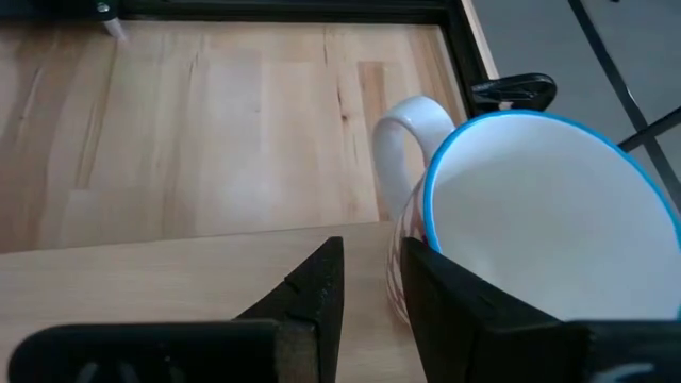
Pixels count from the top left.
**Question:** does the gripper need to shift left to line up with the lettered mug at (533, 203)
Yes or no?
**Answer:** No.

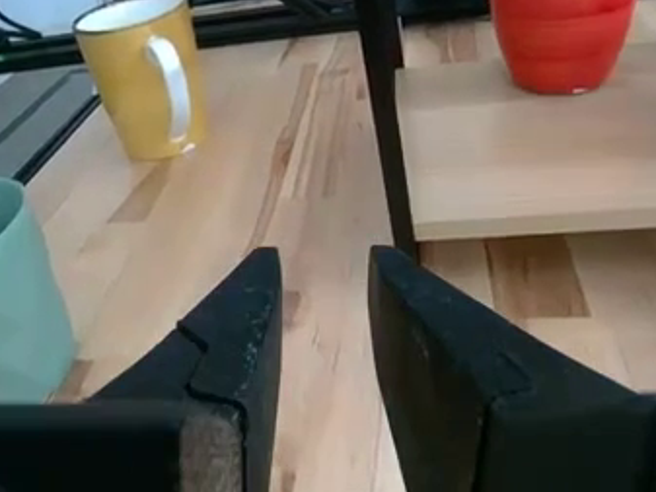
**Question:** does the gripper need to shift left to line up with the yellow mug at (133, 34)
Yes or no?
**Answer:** Yes.

